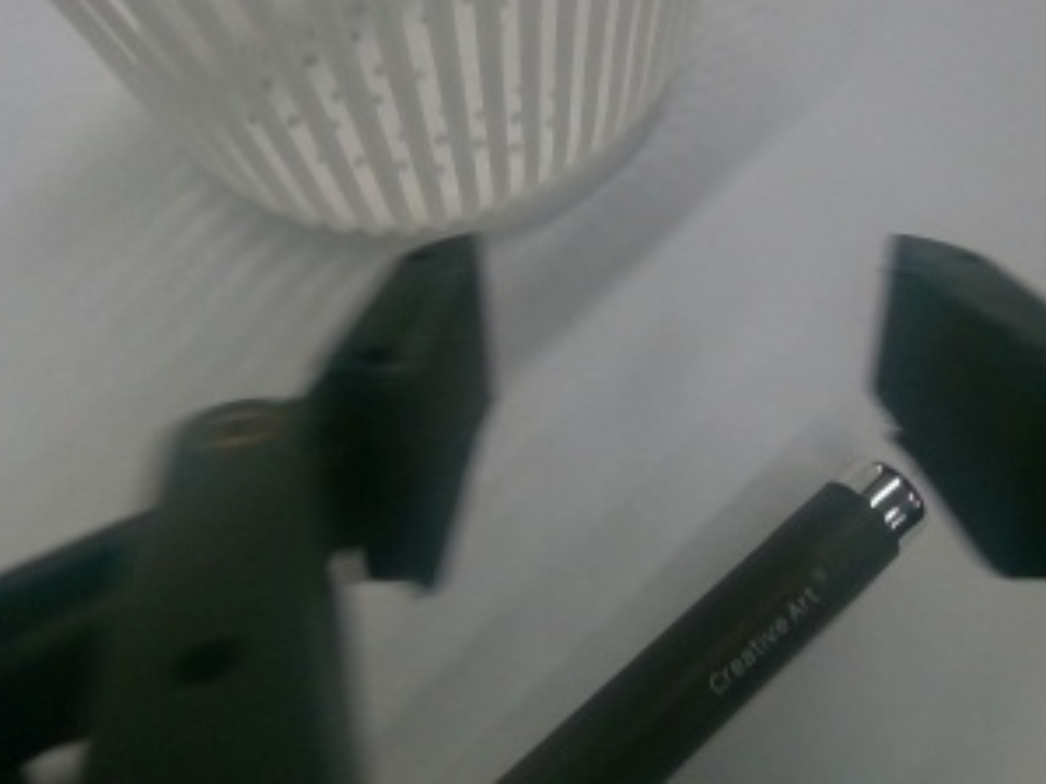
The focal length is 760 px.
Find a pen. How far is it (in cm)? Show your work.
Position in the image: (690, 680)
Edge pixels: (685, 611), (758, 692)
Apparent size = sqrt((758 - 685)^2 + (692 - 611)^2) = 109 px
True size ≈ 1.9 cm
Distance from the camera = focal length * true size / apparent size = 760 * 1.9 / 109 = 13.2 cm
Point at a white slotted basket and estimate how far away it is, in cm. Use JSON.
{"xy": [407, 85], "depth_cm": 11.2}
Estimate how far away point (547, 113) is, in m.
0.14
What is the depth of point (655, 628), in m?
0.15
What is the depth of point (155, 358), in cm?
15.2
